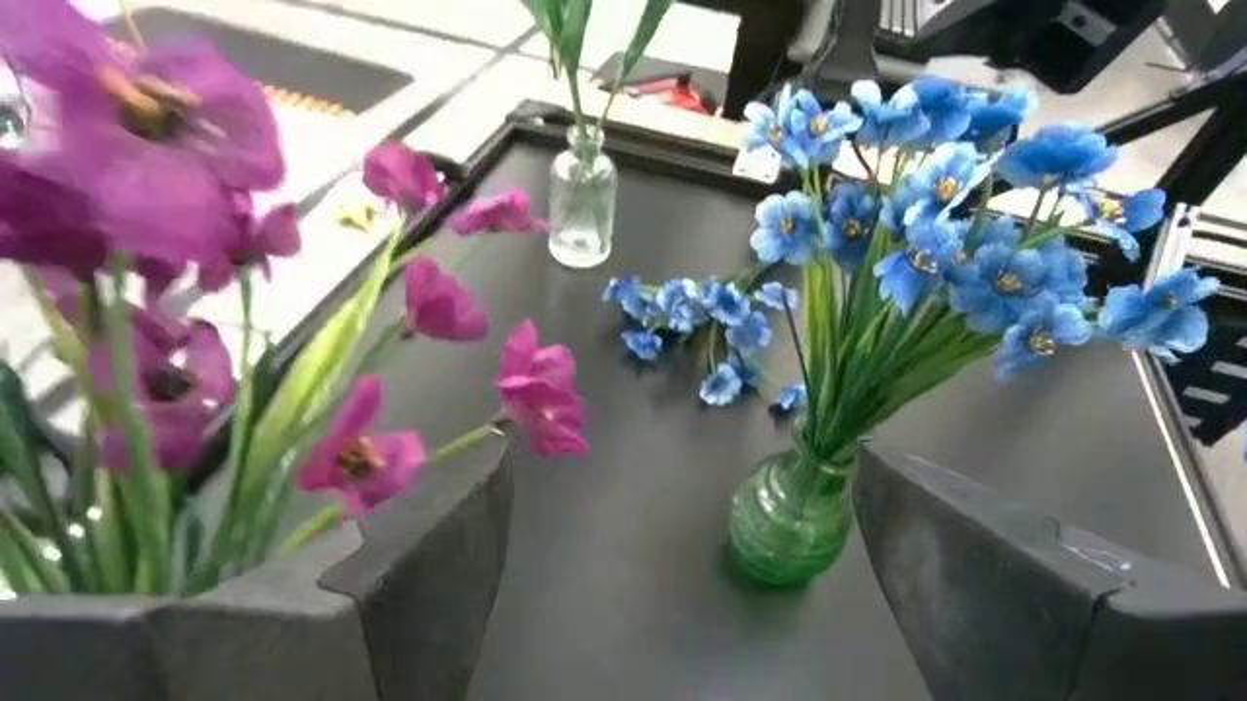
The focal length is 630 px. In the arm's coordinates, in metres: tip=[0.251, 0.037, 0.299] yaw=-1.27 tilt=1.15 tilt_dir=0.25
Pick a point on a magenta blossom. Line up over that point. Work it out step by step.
Magenta blossom: pixel (443, 308)
Going straight down, the gripper lands: below the picture
Offset right in the picture ≈ -0.060 m
Offset up in the picture ≈ 0.071 m
Picture right, in the arm's axes = (cos(yaw), sin(yaw)) = (cos(-1.27), sin(-1.27)) = (0.296, -0.955)
Picture up, in the arm's axes = (-sin(yaw), cos(yaw)) = (0.955, 0.296)
Move = offset right * picture right + offset up * picture up = -0.060 * (0.296, -0.955) + 0.071 * (0.955, 0.296) = (0.050, 0.078) m
New position = tip + move = (0.251, 0.037) + (0.050, 0.078) = (0.301, 0.115) m
Distance to move = sqrt(0.050^2 + 0.078^2) = 0.093 m
Lined up before the move (within 0.02 m)? 0.093 >= 0.02, so no
